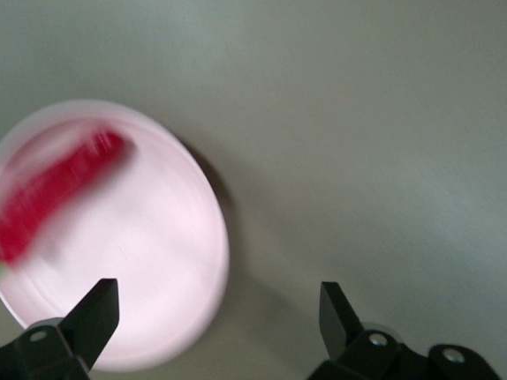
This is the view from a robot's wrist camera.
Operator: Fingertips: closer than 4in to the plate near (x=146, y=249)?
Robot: nope
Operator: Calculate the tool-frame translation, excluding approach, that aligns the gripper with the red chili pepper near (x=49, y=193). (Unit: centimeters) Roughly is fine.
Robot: 13cm to the left; 4cm up
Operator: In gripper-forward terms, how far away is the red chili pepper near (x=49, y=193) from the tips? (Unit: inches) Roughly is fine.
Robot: approx. 3in
